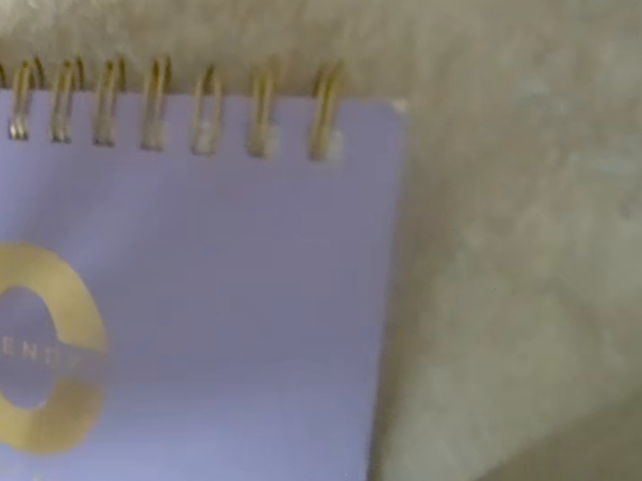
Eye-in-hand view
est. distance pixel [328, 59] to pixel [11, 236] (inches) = 2.5
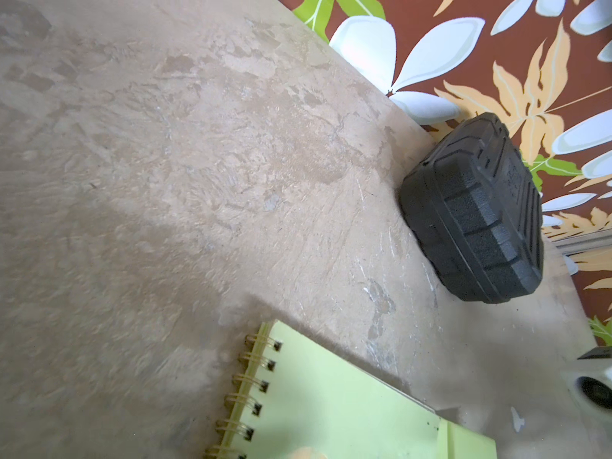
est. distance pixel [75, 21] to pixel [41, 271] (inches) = 4.5
